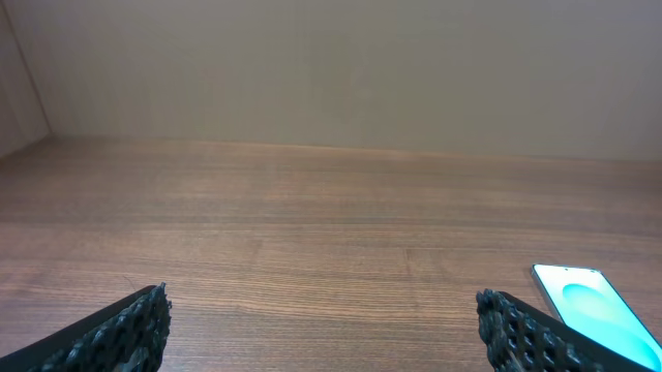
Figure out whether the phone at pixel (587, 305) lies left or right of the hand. Relative to the end effector, the phone at pixel (587, 305) falls on the right.
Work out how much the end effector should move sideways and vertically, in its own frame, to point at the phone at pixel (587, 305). The sideways and vertical offset from the gripper's axis to the phone at pixel (587, 305) is 241 mm to the right and 165 mm down.
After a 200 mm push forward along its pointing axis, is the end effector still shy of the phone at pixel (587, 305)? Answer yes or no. no
